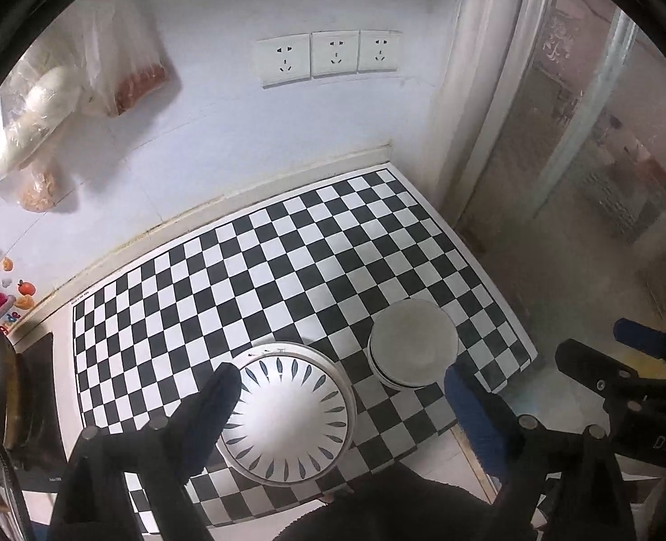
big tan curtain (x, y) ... Not in the image
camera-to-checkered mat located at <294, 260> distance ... 49.6 centimetres
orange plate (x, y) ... Not in this picture
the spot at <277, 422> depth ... 33.6 centimetres
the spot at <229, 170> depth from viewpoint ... 49.1 centimetres
